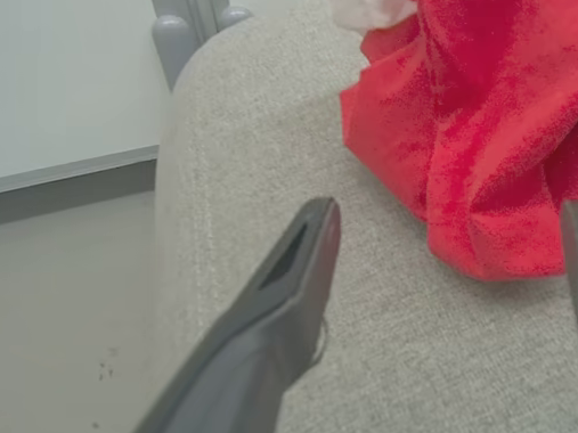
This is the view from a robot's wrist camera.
Question: Is the distance from the camera to point x=491, y=188 greater than the distance to point x=341, y=72? Return a boolean.
Answer: false

Question: Say the depth of point x=80, y=311. Tell me briefly.
Answer: The z-distance from the camera to point x=80, y=311 is 0.708 m.

Question: I'd like the distance from the camera to point x=530, y=155. Tell me briefly.
Answer: From where the picture was taken, point x=530, y=155 is about 0.144 m away.

